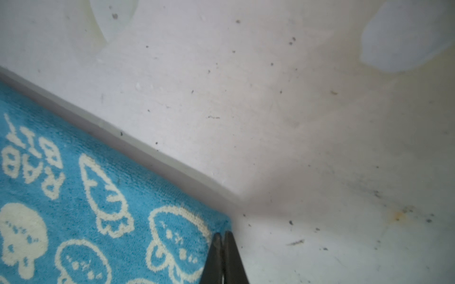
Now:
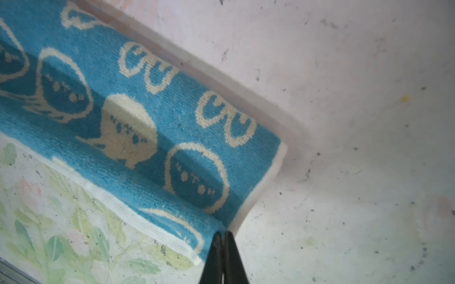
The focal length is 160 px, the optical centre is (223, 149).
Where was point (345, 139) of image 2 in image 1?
out of view
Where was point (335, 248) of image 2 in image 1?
out of view
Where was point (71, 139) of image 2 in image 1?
out of view
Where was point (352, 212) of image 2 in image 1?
out of view
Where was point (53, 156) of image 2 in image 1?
out of view
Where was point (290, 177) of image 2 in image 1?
out of view
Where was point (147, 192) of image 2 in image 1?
out of view
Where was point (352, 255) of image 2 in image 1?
out of view
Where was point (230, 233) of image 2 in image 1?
on the gripper
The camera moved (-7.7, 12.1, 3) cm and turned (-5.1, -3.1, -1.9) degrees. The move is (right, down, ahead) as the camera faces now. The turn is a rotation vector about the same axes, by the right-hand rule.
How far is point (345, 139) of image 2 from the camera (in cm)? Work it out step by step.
Match in image 1: out of view, so can't triangulate
Depth by eye ≈ 10.8 cm
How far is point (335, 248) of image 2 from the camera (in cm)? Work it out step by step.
Match in image 1: out of view, so can't triangulate
Depth by eye ≈ 13.1 cm
